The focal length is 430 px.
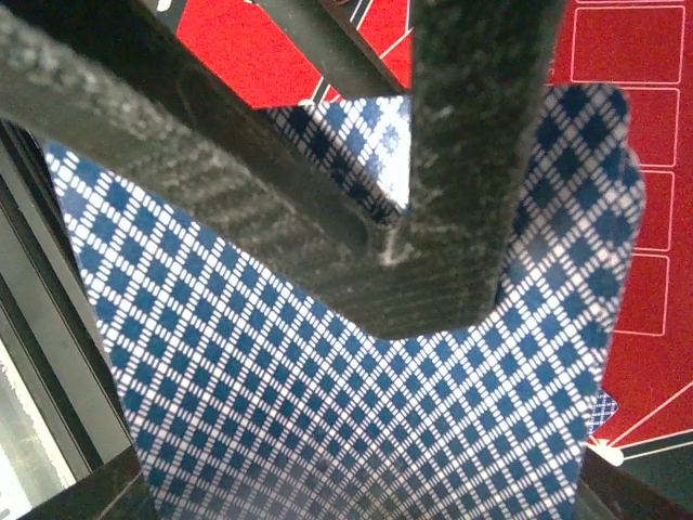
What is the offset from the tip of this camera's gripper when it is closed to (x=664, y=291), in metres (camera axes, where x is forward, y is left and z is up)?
(0.088, -0.138, 0.020)

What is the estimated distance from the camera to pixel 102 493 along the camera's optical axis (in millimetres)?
55

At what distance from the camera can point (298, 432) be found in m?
0.061

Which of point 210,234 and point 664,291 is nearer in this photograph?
point 210,234

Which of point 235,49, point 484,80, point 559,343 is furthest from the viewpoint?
point 235,49

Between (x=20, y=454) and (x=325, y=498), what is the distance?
253mm

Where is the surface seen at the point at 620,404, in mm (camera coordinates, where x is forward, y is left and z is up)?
(185, -123, -63)

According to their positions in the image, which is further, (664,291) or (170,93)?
(664,291)

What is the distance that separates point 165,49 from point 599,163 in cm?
4.6

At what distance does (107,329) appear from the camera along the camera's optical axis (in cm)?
5.6

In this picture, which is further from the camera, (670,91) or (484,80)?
(670,91)

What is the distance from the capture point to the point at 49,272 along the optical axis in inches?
9.27

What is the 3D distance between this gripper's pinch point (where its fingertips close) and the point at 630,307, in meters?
0.155

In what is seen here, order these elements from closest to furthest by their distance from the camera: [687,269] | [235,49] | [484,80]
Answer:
[484,80] → [687,269] → [235,49]

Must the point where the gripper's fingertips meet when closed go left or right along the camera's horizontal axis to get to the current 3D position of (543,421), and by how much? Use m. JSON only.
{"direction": "right", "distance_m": 0.024}

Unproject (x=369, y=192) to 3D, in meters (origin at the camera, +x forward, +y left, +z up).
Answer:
(0.052, -0.003, 0.009)

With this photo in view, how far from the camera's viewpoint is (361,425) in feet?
0.198

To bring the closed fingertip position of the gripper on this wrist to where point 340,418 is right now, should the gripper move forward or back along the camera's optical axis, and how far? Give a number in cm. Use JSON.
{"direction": "back", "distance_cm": 3.5}

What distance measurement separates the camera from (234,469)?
6.2cm

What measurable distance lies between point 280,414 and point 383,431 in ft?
0.049

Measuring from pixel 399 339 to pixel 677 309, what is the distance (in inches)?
7.43

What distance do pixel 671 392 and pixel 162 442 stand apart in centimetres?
20.9

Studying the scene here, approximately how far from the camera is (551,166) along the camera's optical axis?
48 mm

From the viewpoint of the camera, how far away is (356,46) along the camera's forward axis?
0.087 metres

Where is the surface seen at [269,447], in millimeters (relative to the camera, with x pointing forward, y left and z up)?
(61, 11, -27)

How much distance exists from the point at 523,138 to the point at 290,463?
0.175 ft

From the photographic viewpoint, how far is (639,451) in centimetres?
18.3
